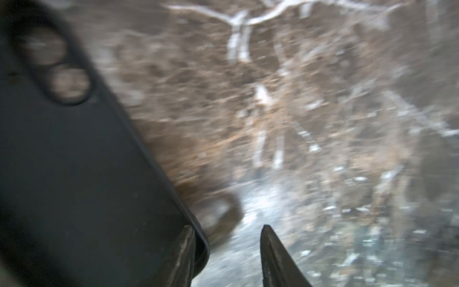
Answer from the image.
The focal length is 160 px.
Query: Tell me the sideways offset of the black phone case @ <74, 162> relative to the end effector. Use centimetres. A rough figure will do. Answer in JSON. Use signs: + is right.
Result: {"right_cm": -8}
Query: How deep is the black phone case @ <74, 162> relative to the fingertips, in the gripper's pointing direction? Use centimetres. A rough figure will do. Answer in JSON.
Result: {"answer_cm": 1}
